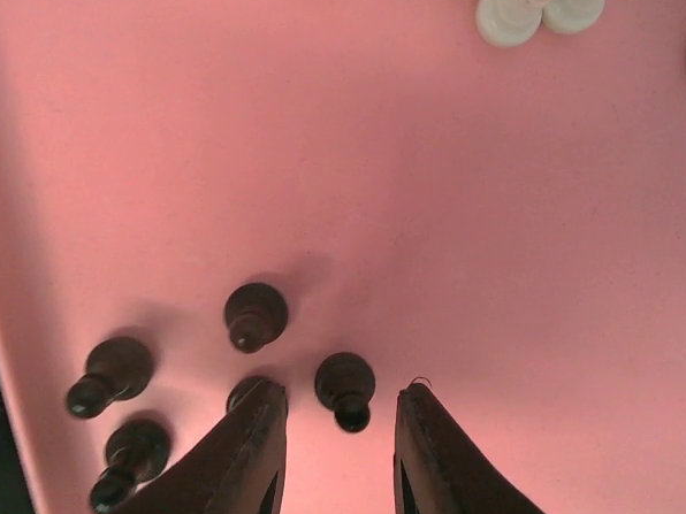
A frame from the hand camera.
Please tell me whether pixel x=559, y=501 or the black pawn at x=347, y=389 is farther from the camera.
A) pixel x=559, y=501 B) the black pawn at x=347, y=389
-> A)
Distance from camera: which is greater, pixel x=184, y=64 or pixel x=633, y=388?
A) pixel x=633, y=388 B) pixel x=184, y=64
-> A)
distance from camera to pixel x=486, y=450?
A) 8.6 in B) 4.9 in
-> B)
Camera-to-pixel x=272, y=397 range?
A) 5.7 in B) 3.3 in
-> B)
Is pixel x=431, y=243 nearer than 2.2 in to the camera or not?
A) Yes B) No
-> B)
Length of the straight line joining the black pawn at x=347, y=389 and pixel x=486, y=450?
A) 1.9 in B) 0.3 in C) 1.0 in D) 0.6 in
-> A)
